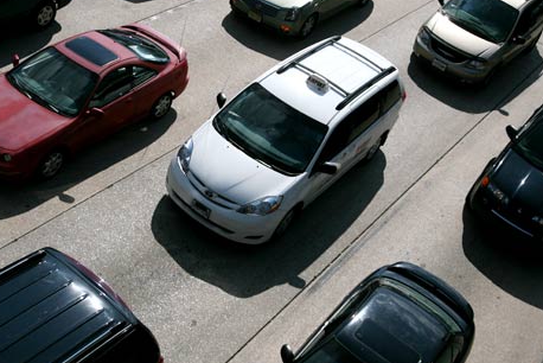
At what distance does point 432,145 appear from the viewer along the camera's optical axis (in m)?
13.3

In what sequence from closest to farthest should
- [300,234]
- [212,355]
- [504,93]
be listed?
1. [212,355]
2. [300,234]
3. [504,93]

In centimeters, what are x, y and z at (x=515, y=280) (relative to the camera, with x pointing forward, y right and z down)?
(1105, 373, 151)

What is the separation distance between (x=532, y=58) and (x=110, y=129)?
10.9 metres

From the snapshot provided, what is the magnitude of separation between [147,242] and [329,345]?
3.33 meters

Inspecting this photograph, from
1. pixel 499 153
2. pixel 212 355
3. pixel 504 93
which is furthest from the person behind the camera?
pixel 504 93

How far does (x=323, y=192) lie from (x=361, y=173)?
4.12ft

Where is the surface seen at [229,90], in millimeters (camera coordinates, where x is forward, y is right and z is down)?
(13032, -779, -1679)

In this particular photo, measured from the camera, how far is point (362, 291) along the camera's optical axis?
27.7ft

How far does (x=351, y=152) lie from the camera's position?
10952mm

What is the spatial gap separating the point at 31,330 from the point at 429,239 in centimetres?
680

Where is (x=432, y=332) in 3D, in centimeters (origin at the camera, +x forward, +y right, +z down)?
(792, 177, 166)

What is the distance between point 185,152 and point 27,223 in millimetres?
2371

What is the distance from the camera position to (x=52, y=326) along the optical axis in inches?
253

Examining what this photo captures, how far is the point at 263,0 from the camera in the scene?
14567 mm

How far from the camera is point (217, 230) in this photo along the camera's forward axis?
31.7ft

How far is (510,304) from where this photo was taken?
10.6 m

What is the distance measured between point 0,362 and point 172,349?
2.83 m

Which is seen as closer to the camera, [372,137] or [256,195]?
[256,195]

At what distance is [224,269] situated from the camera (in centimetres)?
971

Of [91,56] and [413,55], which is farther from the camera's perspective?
[413,55]

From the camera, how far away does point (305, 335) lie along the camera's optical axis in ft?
30.3

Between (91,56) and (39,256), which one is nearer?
(39,256)
